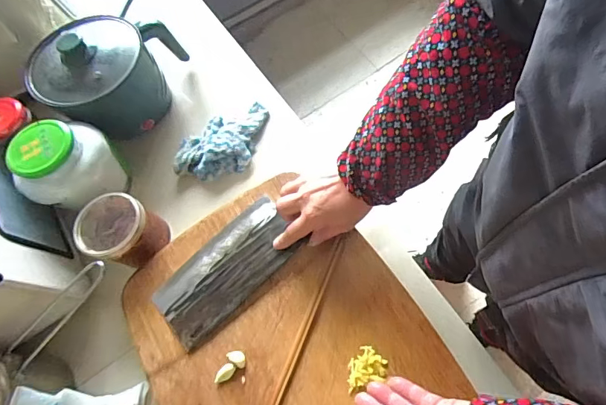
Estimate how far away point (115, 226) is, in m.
0.530
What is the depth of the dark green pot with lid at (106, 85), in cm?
66.2
